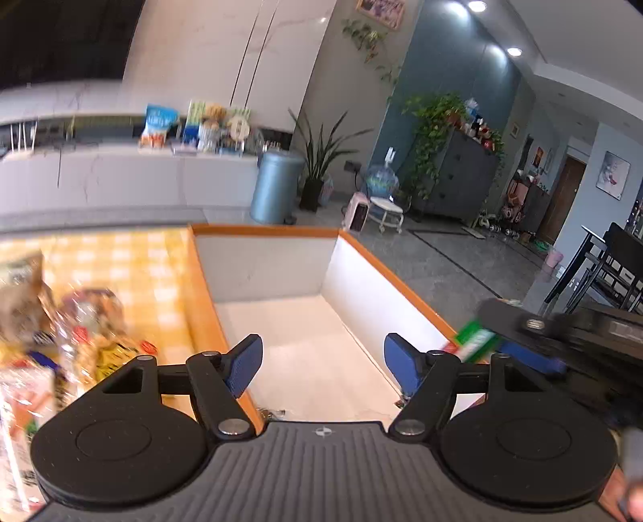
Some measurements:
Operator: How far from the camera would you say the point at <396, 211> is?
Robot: 79.2 in
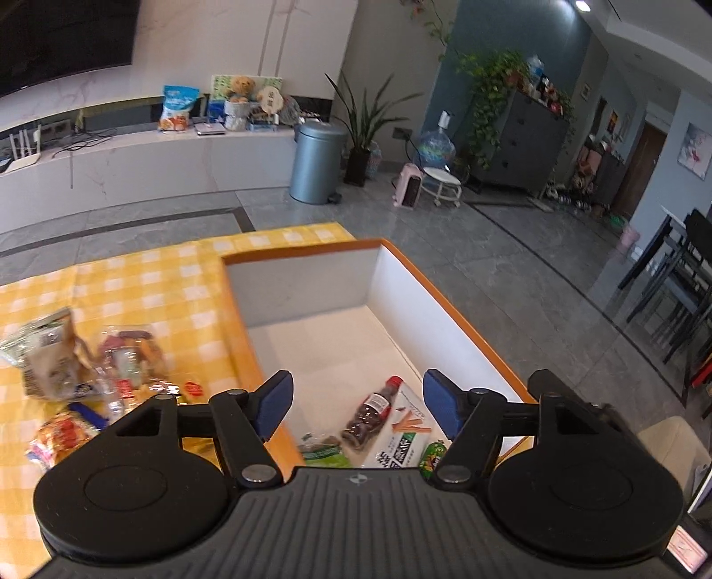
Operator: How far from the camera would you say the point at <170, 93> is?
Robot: 47.1 in
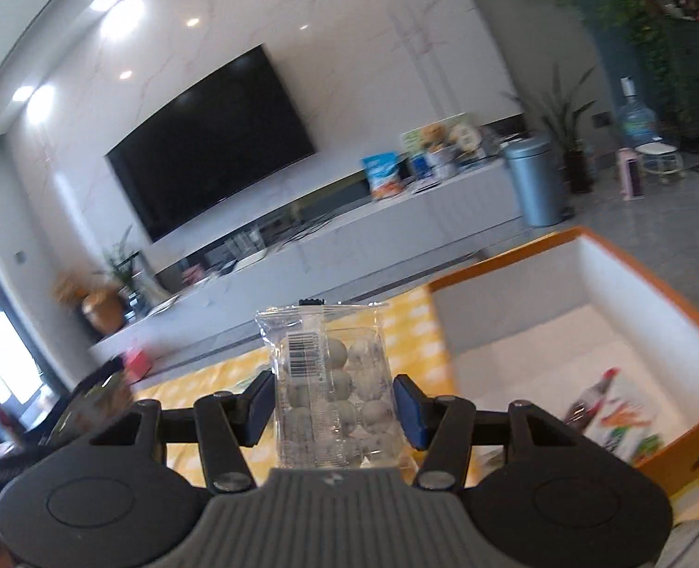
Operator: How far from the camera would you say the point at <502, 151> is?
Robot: 57.3 in
